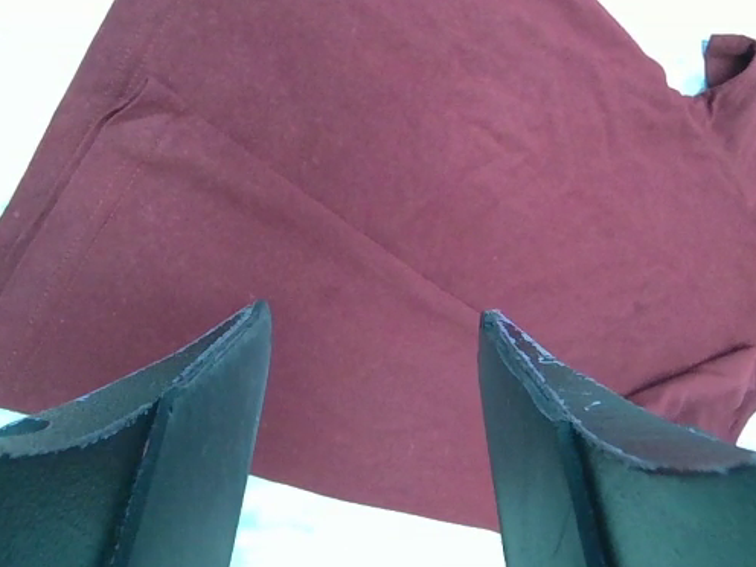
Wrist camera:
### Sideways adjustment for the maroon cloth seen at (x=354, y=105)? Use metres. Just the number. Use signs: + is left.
0.018

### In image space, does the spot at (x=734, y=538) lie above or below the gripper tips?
Below

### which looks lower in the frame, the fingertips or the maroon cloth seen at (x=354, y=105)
The fingertips

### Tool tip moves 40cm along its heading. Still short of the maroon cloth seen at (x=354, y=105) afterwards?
No

